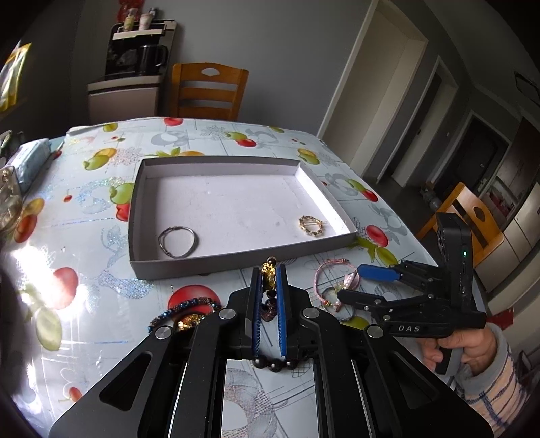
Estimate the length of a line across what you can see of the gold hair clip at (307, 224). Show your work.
Physical size ~ 4.2 cm
Opposite edges: (298, 220), (323, 231)
Size in pixels = sqrt((323 - 298)**2 + (231 - 220)**2) = 27 px
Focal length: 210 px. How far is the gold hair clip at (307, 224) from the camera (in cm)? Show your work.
Distance = focal length * physical size / size in pixels = 210 * 4.2 / 27 = 32.7 cm
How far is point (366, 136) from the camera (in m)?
2.15
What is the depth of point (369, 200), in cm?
45.4
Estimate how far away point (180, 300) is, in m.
0.19
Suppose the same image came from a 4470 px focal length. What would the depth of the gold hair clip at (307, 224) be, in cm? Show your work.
Distance = focal length * physical size / size in pixels = 4470 * 4.2 / 27 = 695.3 cm
